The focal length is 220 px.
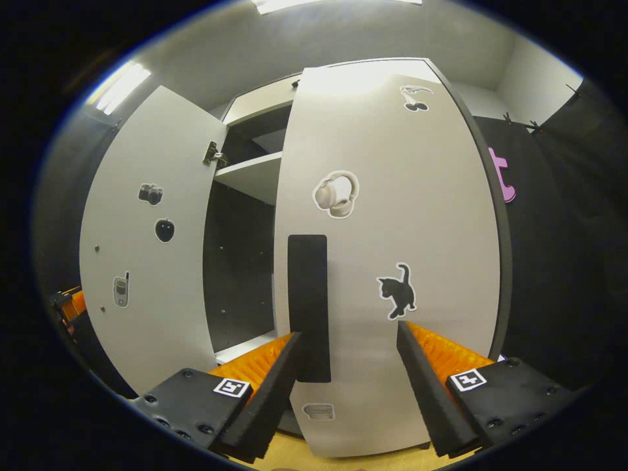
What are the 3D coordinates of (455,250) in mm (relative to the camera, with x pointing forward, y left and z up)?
(179, -146, -18)

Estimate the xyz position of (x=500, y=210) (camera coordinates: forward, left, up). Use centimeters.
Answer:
(16.8, -21.4, 3.5)

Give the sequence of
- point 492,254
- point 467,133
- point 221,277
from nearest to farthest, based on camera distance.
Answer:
point 492,254 < point 467,133 < point 221,277

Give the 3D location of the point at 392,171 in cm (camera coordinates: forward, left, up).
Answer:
(21.3, -8.6, 8.4)

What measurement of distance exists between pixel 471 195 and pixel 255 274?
1.771ft

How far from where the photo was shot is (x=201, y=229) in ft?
1.262

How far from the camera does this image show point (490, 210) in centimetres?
17.3

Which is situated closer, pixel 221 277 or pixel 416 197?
pixel 416 197

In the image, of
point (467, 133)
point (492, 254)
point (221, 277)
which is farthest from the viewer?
point (221, 277)

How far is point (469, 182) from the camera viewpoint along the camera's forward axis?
185 mm

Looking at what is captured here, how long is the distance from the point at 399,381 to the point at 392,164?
0.936ft

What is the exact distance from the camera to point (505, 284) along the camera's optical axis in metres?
0.153

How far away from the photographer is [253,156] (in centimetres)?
53.4

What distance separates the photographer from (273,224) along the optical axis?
663 mm

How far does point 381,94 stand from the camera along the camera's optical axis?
23.8cm

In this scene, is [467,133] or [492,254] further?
[467,133]

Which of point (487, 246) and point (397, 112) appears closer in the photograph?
point (487, 246)

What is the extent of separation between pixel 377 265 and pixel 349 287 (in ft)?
0.127

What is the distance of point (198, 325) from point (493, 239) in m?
0.516

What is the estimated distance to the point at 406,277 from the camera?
19.0 centimetres

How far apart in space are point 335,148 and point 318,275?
174 millimetres

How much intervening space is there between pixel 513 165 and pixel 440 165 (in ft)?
2.447

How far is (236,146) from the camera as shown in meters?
0.465
